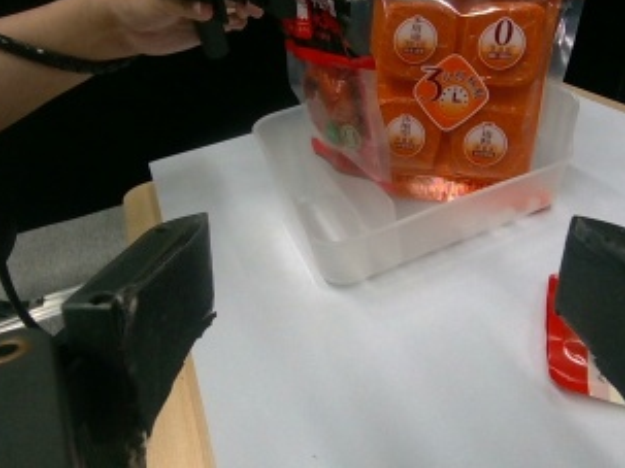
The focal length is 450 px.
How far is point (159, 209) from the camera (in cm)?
49.1
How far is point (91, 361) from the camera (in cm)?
6.3
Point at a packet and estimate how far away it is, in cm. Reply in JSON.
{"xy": [430, 50], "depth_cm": 36.6}
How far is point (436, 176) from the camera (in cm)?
40.1
